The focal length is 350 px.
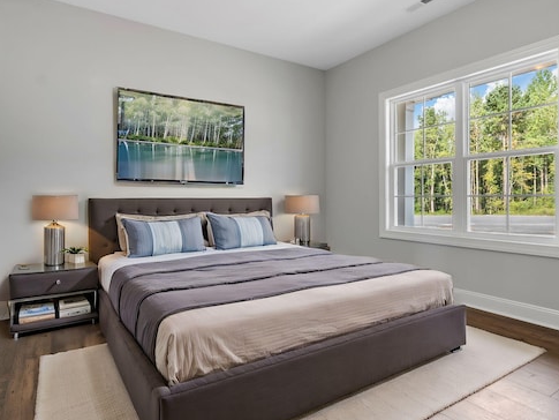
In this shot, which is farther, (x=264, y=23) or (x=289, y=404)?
(x=264, y=23)

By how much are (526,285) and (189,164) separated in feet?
11.3

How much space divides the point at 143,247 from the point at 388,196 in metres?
2.85

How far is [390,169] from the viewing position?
14.2 ft

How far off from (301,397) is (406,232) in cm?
282

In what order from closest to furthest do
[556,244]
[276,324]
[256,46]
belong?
[276,324]
[556,244]
[256,46]

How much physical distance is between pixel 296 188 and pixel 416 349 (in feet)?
9.78

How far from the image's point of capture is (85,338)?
2740mm

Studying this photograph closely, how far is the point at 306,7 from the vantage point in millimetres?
3372

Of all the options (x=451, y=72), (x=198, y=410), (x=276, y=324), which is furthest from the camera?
(x=451, y=72)

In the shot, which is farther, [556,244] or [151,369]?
[556,244]

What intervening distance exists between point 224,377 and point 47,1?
366 cm

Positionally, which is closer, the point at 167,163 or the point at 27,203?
the point at 27,203

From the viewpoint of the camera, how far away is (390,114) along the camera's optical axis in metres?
4.31

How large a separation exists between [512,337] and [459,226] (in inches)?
46.8

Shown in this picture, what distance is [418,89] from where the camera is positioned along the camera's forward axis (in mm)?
3880

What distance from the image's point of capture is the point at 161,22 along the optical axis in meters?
3.63

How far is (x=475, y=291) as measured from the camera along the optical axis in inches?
138

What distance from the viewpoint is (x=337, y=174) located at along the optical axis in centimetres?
500

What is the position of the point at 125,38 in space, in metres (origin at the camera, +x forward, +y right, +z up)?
(3.55, -1.60, 1.77)

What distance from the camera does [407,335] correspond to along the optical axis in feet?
7.07

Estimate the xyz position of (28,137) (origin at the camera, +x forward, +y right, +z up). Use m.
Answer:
(3.12, -2.27, 0.65)

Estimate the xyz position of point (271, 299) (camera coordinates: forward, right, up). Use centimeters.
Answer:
(189, -4, -47)
